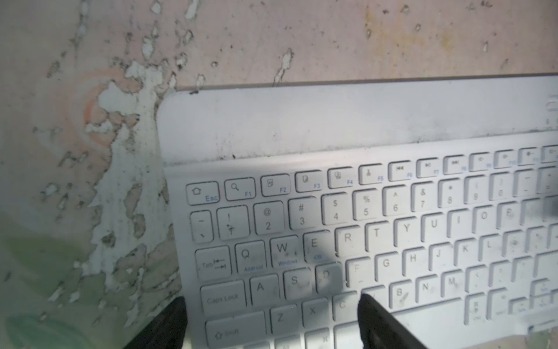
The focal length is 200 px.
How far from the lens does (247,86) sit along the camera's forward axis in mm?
89

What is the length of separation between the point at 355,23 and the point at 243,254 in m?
0.116

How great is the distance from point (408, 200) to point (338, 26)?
0.089 meters

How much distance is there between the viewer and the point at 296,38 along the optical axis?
90mm

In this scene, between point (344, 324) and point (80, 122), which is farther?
point (344, 324)

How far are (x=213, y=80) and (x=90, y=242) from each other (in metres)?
0.087

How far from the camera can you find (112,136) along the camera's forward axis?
83 mm

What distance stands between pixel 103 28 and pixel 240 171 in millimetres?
76

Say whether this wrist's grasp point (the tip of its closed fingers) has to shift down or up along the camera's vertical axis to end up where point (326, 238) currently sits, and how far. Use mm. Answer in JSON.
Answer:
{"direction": "up", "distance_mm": 24}

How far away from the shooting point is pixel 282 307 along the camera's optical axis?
0.096 metres

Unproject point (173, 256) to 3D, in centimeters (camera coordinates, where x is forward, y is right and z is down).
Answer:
(9.2, -4.7, 3.3)

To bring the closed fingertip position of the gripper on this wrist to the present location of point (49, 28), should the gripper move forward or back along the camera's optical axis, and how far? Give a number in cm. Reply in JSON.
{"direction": "back", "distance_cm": 1.9}

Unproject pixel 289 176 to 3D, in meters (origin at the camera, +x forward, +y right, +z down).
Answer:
(0.093, 0.007, -0.002)

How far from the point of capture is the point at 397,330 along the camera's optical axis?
0.226 ft

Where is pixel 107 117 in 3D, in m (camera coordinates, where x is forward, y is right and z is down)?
(0.082, -0.070, -0.025)

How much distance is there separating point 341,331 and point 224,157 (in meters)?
0.104

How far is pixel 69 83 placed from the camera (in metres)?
0.079

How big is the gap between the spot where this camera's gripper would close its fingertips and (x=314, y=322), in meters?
0.027

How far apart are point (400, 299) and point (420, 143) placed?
0.266ft

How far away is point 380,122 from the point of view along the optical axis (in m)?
0.100

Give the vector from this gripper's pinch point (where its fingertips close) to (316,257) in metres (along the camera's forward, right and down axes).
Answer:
(0.002, 0.021, -0.015)

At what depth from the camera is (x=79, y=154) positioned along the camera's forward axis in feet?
0.270

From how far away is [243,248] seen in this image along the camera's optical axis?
0.299ft

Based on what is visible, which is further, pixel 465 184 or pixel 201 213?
pixel 465 184

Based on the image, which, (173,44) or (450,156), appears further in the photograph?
(450,156)
